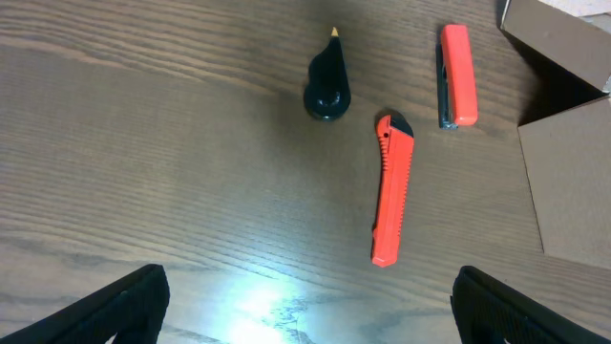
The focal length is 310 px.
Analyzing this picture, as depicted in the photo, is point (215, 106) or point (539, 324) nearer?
point (539, 324)

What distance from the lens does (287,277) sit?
12.08 inches

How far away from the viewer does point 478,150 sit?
32.4 centimetres

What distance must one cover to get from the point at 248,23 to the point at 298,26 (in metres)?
0.053

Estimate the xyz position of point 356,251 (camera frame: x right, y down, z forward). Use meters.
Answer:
(0.049, 0.079, 0.311)

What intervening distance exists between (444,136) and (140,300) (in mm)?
315

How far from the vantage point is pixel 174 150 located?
0.313m

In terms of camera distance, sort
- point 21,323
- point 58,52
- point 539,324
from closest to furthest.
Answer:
1. point 539,324
2. point 21,323
3. point 58,52

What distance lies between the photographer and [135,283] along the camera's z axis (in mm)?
80

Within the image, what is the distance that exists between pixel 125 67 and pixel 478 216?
39.7 cm

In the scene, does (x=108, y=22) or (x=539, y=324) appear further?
(x=108, y=22)

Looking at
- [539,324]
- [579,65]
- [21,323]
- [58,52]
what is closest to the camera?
[539,324]

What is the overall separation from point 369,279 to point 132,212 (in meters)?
0.246

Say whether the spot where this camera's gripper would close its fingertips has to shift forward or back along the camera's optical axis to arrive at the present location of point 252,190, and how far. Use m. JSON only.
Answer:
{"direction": "forward", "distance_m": 0.217}

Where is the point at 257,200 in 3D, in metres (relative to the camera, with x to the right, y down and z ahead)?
(-0.051, 0.028, 0.312)

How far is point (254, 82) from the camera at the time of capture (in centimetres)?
32.2

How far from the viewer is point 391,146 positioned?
1.001 feet

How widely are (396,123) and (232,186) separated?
17.6cm

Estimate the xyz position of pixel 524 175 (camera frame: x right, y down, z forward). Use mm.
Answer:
(228, 3, 323)

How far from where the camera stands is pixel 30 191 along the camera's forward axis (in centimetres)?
30.5

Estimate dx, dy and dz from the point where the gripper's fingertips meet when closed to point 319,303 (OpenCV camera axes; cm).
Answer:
(1.2, 9.6, 21.1)

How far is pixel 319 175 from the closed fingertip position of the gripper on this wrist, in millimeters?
223

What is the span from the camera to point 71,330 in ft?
0.194

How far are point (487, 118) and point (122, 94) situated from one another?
0.382m

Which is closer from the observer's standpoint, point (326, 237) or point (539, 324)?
point (539, 324)

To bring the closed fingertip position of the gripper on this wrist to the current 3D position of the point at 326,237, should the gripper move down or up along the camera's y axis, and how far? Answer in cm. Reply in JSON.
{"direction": "down", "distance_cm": 3.1}

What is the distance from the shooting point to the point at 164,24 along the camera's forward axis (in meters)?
0.323
